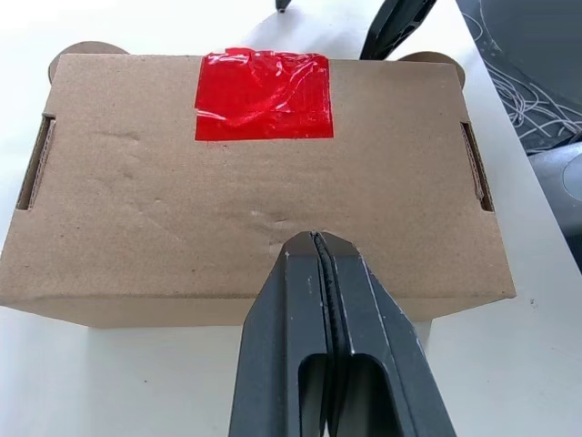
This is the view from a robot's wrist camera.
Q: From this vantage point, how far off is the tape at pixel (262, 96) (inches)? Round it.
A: 5
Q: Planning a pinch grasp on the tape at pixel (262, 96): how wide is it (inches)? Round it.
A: 2
